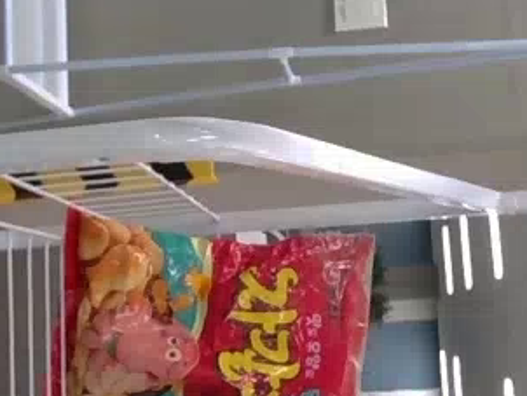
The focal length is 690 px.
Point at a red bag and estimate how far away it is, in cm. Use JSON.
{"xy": [255, 342], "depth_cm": 45.5}
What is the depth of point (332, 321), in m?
0.471
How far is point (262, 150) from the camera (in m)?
0.302
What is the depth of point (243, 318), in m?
0.462
